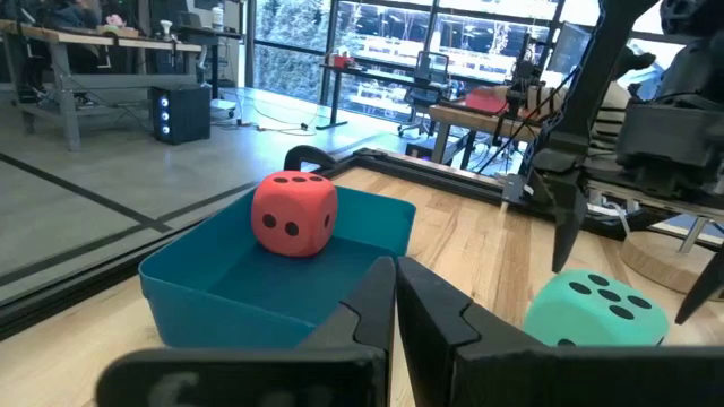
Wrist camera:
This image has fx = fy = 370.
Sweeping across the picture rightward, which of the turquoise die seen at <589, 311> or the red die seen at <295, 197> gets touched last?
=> the turquoise die
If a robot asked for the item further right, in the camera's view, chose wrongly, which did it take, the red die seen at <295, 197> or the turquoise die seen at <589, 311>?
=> the red die
